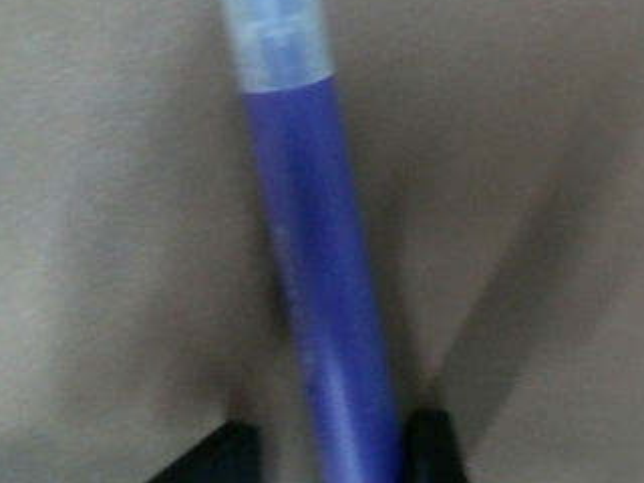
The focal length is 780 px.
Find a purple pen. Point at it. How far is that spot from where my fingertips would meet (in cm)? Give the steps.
Where the fingertips would meet: pixel (327, 450), depth ≈ 16.4 cm
Purple pen: pixel (310, 248), depth ≈ 13.3 cm
Ahead = object depth - fingertip depth = 13.3 - 16.4 = -3.1 cm
Right of the fingertips ≈ -0.1 cm
Down from the fingertips ≈ -4.6 cm
Distance = √(ahead² + right² + down²) = √((-3.1)² + (-0.1)² + (-4.6)²) = 5.5 cm
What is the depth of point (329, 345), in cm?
13.6
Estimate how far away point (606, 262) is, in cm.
15.3
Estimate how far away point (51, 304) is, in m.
0.140
